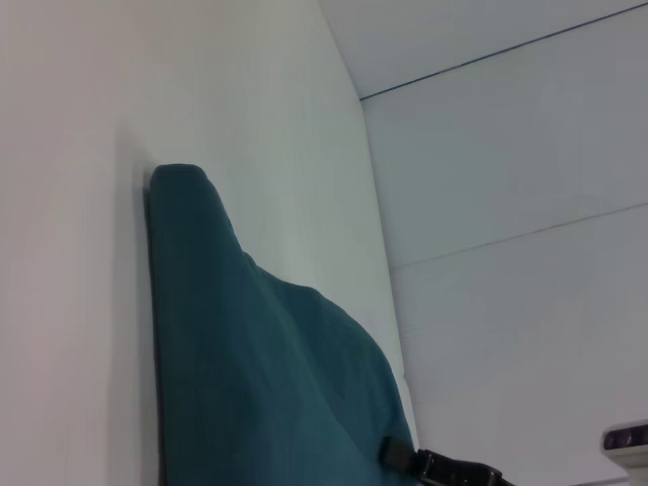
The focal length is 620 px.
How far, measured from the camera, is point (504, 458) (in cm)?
85.2

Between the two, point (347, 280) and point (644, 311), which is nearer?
point (347, 280)

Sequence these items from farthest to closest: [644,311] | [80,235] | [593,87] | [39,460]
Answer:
[593,87] → [644,311] → [80,235] → [39,460]

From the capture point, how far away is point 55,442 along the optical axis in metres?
0.214

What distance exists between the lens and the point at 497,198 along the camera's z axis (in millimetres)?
1033

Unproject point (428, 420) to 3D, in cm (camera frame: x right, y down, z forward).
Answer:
(16.5, 25.6, 91.4)

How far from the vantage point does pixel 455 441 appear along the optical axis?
0.887m

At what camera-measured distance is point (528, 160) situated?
104.2cm

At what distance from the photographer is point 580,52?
1095 millimetres

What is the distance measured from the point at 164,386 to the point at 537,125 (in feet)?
3.103

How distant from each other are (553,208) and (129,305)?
2.784ft

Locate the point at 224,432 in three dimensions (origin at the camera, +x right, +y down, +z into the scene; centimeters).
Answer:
(-3.9, 7.8, 26.1)

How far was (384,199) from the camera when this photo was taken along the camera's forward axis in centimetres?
112.5

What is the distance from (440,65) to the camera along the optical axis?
1183 millimetres

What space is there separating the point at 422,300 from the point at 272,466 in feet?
2.506

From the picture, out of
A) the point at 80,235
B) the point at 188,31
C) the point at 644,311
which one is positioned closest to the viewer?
the point at 80,235

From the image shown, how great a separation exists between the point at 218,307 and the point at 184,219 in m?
0.049

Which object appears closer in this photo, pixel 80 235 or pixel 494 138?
pixel 80 235

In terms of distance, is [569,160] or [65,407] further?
[569,160]

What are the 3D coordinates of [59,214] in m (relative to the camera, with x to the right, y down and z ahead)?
(-0.103, -0.013, 0.249)

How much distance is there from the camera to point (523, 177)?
1.030 m

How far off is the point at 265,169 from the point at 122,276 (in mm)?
267

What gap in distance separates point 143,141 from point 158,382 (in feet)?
0.424
